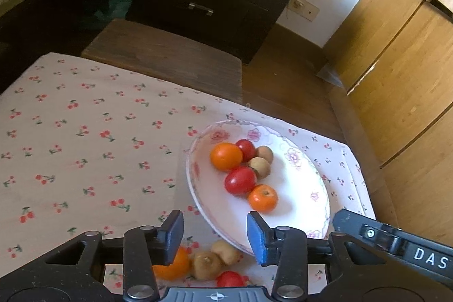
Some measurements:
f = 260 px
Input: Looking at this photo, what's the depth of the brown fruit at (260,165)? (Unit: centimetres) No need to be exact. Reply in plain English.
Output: In camera coordinates, the brown fruit at (260,165) has a depth of 30 cm.
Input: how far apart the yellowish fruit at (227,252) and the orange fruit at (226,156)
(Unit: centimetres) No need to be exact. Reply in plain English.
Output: The distance separating the yellowish fruit at (227,252) and the orange fruit at (226,156) is roughly 11 cm.
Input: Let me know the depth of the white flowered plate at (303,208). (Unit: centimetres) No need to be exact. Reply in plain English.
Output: By my estimate, the white flowered plate at (303,208) is 31 cm from the camera.
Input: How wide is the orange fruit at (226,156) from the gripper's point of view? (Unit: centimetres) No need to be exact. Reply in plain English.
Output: The orange fruit at (226,156) is roughly 4 cm across.
